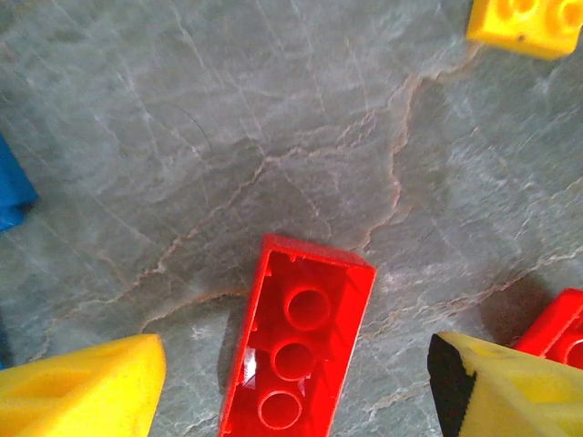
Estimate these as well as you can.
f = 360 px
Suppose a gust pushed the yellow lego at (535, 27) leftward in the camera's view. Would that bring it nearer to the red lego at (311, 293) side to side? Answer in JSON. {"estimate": "yes"}
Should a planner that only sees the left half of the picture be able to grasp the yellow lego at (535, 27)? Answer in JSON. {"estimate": "no"}
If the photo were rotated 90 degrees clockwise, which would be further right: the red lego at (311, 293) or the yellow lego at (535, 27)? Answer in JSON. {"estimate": "the yellow lego"}
